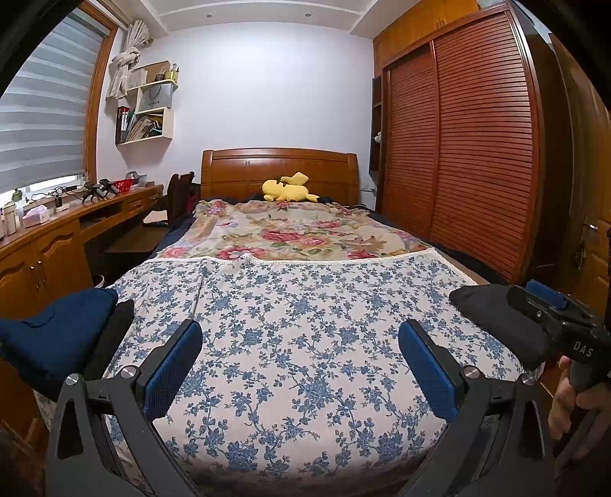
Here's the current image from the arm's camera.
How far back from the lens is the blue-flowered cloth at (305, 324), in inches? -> The blue-flowered cloth at (305, 324) sits about 17.9 in away.
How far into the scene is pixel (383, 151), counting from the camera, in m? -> Maybe 1.640 m.
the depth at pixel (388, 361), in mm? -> Looks like 361 mm.
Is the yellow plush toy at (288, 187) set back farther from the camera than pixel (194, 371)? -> Yes
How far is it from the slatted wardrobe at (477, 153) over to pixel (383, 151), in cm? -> Looks like 93.8 cm.
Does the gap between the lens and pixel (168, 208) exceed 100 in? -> No
